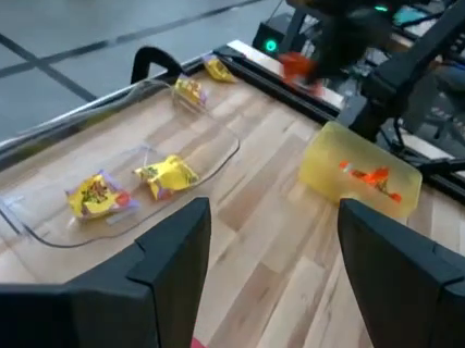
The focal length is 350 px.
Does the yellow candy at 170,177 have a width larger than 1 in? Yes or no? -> yes
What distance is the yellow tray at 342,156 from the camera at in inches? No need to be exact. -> Depth: 23 in.
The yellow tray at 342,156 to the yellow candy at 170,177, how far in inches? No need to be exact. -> Estimated: 11 in.
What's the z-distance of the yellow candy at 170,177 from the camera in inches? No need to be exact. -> 19 in, roughly.
